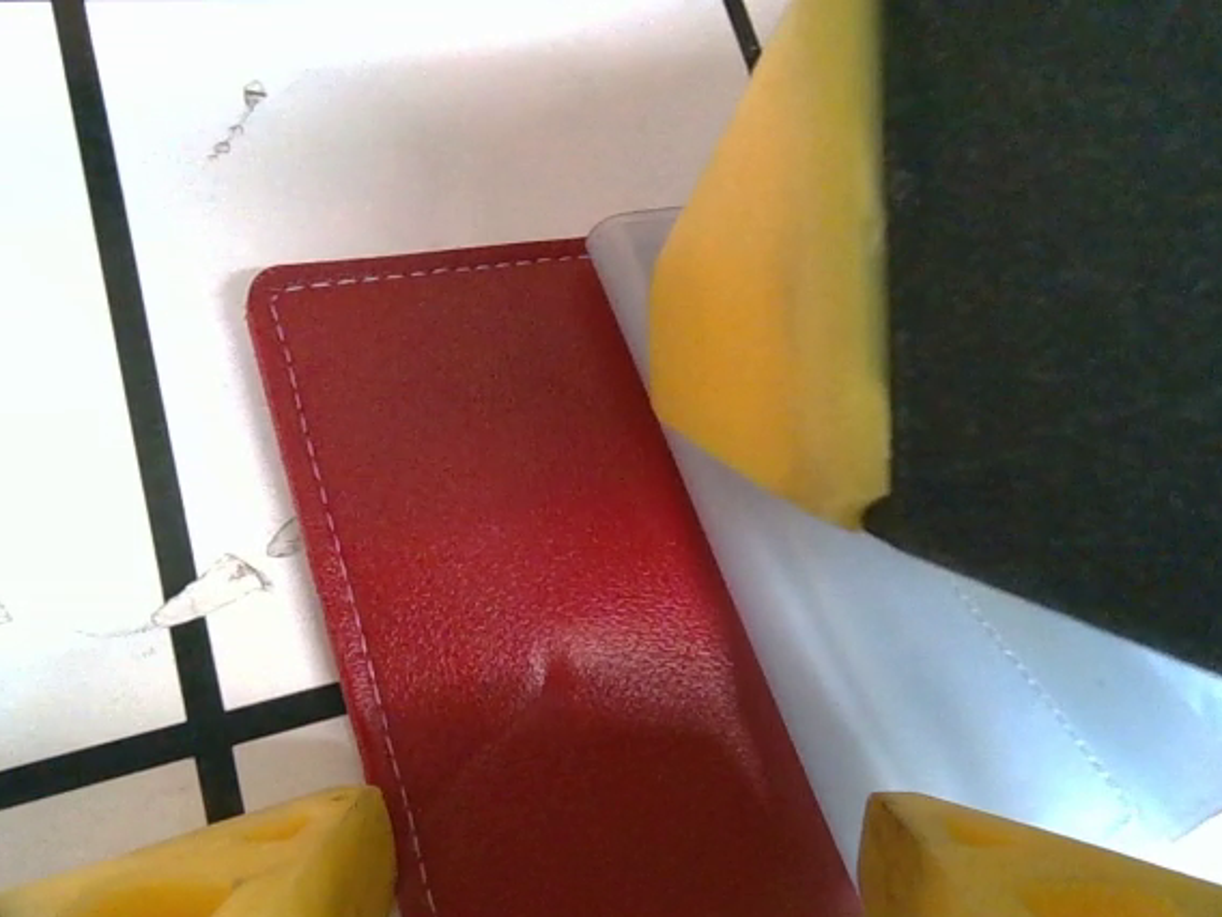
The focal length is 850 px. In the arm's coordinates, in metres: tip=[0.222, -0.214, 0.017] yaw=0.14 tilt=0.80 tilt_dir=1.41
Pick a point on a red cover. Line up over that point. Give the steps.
Red cover: pixel (622, 866)
Spot straight below the gripper: (608, 828)
Gap right in the image ≈ 0.001 m
Gap up in the image ≈ -0.004 m
Image right, in the arm's axes = (cos(yaw), sin(yaw)) = (cos(0.14), sin(0.14)) = (0.990, 0.140)
Image up, in the arm's axes = (-sin(yaw), cos(yaw)) = (-0.140, 0.990)
Move = gap right × image right + gap up × image up = 0.001 × (0.990, 0.140) + (-0.004) × (-0.140, 0.990) = (0.002, -0.004) m
Goal = tip + move = (0.222, -0.214) + (0.002, -0.004) = (0.224, -0.218) m
Length of the move = √(0.002² + (-0.004)²) = 0.004 m
Lined up before the move (within 0.02 m)? 0.004 < 0.02, so yes
